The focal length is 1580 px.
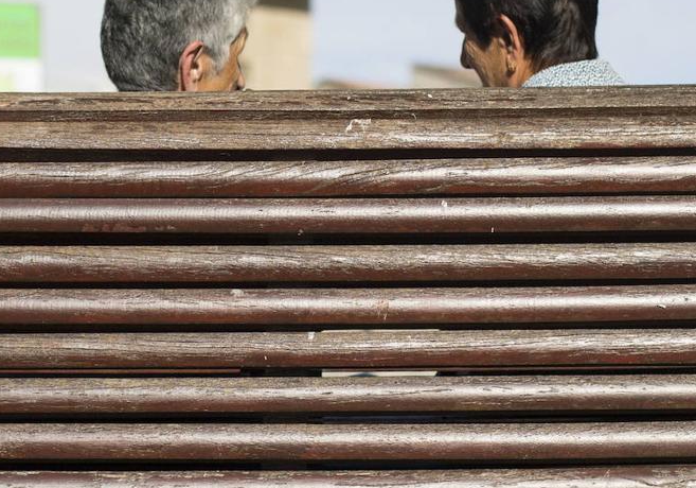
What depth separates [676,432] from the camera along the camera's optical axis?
2.51m

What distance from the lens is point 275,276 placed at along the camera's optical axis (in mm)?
2521

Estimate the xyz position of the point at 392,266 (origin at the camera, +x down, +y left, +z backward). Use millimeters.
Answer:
(36, -71, -2511)

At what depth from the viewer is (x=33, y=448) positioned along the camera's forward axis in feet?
8.18

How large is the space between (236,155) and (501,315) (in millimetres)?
496

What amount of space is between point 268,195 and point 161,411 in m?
0.38

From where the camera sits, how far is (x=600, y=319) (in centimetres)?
251

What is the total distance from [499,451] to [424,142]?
50 centimetres

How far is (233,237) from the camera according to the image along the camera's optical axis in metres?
2.56

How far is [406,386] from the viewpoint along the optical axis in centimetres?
251

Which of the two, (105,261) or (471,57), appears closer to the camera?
(105,261)

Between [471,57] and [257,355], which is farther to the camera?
[471,57]

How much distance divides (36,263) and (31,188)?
121 millimetres

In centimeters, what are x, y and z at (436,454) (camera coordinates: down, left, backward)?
(33, -14, -250)

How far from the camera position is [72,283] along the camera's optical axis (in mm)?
2526

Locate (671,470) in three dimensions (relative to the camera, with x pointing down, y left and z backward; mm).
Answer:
(359, -512, -2511)

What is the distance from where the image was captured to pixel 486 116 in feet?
8.29

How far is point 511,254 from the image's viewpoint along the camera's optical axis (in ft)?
8.28

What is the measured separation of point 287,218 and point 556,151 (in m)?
0.44

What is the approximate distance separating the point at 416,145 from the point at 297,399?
1.46 ft
